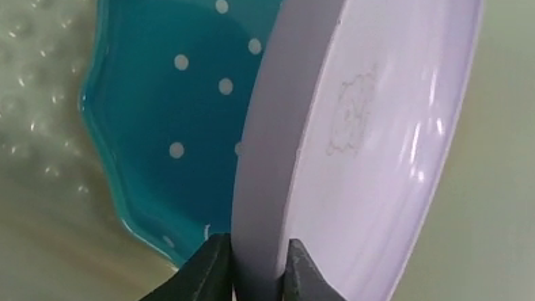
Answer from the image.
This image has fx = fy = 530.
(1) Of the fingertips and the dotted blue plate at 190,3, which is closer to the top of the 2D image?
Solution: the dotted blue plate at 190,3
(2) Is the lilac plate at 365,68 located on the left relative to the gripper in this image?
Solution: no
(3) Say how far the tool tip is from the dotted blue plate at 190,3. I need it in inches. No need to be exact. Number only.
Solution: 6
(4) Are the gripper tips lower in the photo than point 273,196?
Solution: yes
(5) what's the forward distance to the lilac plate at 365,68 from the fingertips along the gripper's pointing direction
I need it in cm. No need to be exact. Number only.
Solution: 7
